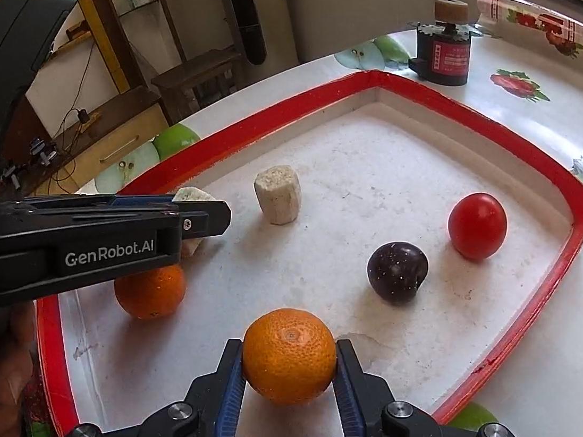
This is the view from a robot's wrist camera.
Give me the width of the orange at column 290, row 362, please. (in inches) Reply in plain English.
roughly 1.3 inches
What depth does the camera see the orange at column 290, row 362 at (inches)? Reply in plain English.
About 4.0 inches.
